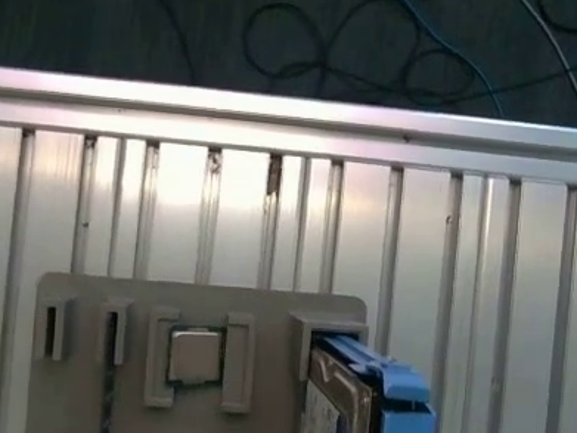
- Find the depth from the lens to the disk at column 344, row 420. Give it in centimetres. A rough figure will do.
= 25
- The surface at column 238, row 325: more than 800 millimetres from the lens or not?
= nope
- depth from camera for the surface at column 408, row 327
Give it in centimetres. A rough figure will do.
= 39
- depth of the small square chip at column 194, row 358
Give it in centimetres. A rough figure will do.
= 35
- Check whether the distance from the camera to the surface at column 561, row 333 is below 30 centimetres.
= nope
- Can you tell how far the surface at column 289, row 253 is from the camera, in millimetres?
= 380
